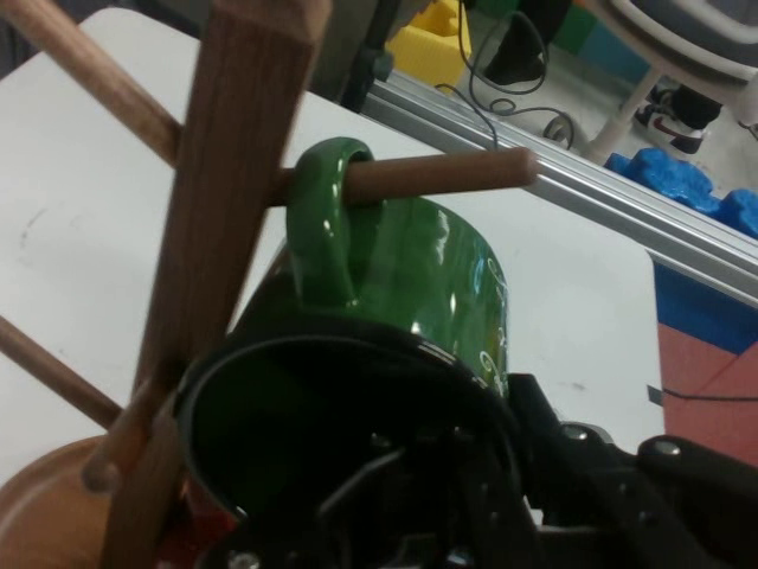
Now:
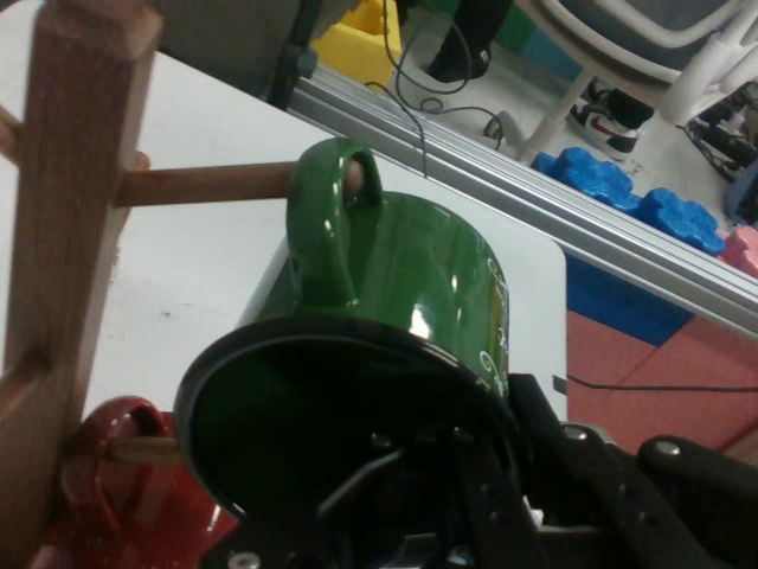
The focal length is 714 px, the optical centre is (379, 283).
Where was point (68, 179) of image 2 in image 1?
[228, 177]
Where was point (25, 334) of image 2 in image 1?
[164, 343]
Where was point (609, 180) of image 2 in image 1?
[687, 181]
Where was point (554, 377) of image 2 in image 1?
[649, 387]
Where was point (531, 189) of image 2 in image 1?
[609, 191]
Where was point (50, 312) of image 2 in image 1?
[193, 319]
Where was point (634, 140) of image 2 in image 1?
[699, 141]
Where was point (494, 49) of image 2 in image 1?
[552, 50]
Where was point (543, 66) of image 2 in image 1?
[601, 67]
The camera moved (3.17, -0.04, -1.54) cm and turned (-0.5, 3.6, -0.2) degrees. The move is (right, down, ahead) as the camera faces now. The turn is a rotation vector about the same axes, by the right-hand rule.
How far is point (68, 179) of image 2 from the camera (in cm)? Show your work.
Same point in image 1: (228, 177)
Lens distortion: small
Corrected for the turn = (228, 177) rotated by (0.5, -3.6, 0.2) degrees = (181, 168)
Parallax in x = 181 - 68 = 113 px
Pixels from centre = 181 - 379 = -198 px
Depth = (focal length * move right - pixels from centre * move ahead) / parallax = (714 * 3.17 - (-198) * (-1.54)) / 113 = (2263.38 - 304.92) / 113 = 1958.46 / 113 = 17.3 cm
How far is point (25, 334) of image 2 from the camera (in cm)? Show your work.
Same point in image 1: (164, 343)
Lens distortion: small
Corrected for the turn = (164, 343) rotated by (0.5, -3.6, 0.2) degrees = (114, 337)
Parallax in x = 114 - 25 = 89 px
Pixels from centre = 114 - 379 = -265 px
Depth = (focal length * move right - pixels from centre * move ahead) / parallax = (714 * 3.17 - (-265) * (-1.54)) / 89 = (2263.38 - 408.1) / 89 = 1855.28 / 89 = 20.8 cm
